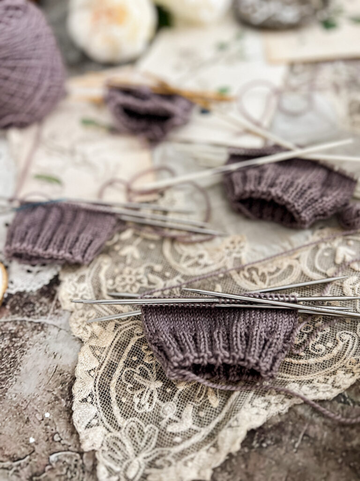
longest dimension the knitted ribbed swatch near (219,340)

About 88 millimeters.

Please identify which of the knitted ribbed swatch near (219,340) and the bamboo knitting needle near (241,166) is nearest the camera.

The knitted ribbed swatch.

